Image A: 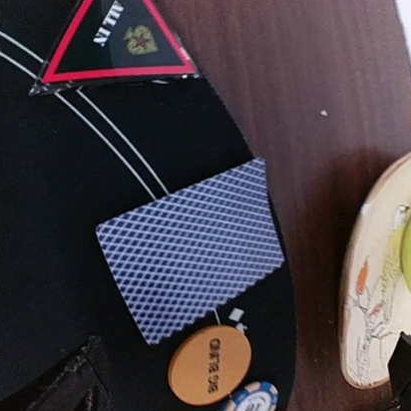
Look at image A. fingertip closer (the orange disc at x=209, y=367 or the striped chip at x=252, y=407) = orange disc
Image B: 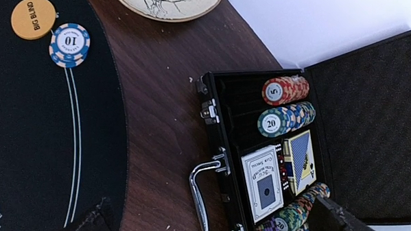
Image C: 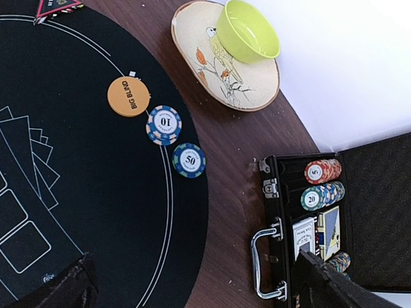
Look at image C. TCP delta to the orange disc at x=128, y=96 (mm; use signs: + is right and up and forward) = [-74, 37, 186]
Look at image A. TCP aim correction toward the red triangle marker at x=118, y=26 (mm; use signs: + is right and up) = [-50, 95]
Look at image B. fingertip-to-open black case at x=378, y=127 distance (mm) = 328
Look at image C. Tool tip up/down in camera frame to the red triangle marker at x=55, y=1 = up
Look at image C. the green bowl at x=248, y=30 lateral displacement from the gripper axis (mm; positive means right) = 88
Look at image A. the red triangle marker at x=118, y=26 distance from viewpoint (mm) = 111
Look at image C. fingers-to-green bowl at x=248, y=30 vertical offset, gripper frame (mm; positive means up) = 122
